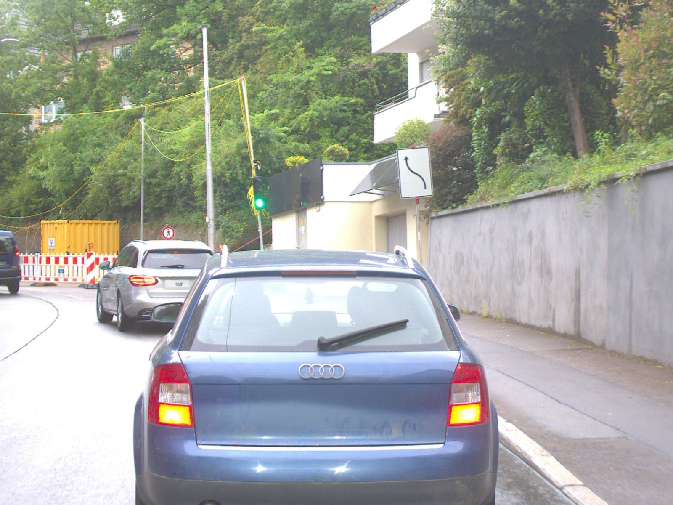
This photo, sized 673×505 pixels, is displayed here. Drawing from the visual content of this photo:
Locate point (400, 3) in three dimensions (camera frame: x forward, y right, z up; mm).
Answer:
(42353, 1875, 7270)

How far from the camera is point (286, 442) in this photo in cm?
599

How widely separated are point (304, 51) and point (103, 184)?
11582mm

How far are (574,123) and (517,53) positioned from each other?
1.52 meters

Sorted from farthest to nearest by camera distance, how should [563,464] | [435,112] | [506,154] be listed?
[435,112] → [506,154] → [563,464]

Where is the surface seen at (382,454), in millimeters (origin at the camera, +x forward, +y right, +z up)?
(6046, 195, -840)

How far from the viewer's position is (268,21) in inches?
2166

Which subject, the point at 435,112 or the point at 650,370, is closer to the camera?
the point at 650,370

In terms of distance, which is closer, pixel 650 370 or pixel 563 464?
pixel 563 464

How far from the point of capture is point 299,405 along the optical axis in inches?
238

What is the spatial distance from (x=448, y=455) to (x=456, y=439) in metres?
0.08

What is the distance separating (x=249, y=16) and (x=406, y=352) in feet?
174

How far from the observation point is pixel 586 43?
21.9m

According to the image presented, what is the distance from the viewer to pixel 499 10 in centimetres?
2146

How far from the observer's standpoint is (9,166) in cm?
6731

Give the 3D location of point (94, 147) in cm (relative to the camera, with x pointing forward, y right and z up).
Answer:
(5888, -990, 424)

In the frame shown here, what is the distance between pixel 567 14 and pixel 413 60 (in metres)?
29.3

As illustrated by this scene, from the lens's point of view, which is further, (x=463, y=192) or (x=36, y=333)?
(x=463, y=192)

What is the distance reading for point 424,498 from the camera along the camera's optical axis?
19.5 ft

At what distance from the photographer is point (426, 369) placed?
6.08 m

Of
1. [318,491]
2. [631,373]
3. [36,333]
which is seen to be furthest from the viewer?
[36,333]

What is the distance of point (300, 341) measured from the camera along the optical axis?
20.1 ft

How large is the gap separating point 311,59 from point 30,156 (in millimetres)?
21960
